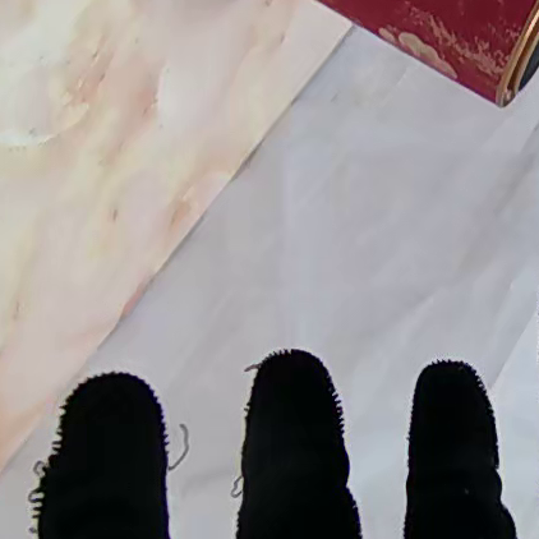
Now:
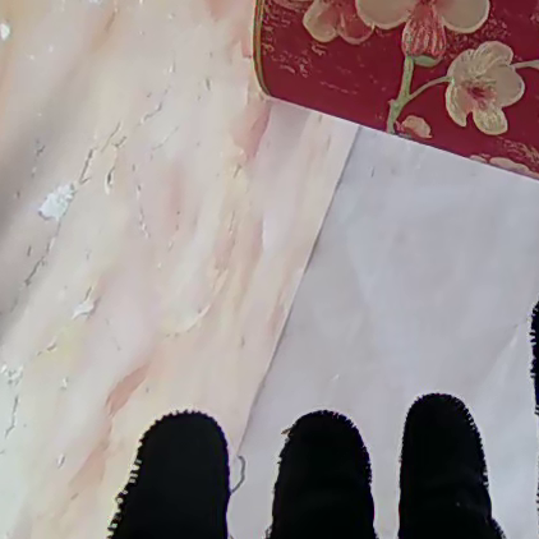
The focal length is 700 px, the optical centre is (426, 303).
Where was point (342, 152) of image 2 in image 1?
[307, 65]
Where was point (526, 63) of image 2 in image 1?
out of view
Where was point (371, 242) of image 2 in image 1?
[311, 167]
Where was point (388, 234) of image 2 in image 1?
[332, 164]
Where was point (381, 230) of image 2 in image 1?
[325, 159]
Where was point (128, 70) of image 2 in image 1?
out of view
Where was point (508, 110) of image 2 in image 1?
out of view
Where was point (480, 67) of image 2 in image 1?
out of view
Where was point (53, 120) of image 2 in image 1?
out of view
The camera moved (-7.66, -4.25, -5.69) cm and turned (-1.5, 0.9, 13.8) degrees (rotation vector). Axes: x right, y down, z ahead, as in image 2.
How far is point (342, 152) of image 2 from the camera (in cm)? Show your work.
Same point in image 1: (307, 65)
Lens distortion: small
With the camera's turn undone = (307, 65) rotated by (1.5, -0.9, -13.8) degrees = (238, 81)
Parallax in x = 238 - 342 = -104 px
Pixels from centre = 238 - 426 = -188 px
Depth = (focal length * move right - pixels from centre * move ahead) / parallax = (700 * (-7.66) - (-188) * (-5.69)) / (-104) = (-5362 - 1069.72) / (-104) = -6431.72 / (-104) = 61.8 cm
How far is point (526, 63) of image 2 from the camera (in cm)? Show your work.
Same point in image 1: out of view, so can't triangulate
Depth by eye ≈ 30.6 cm
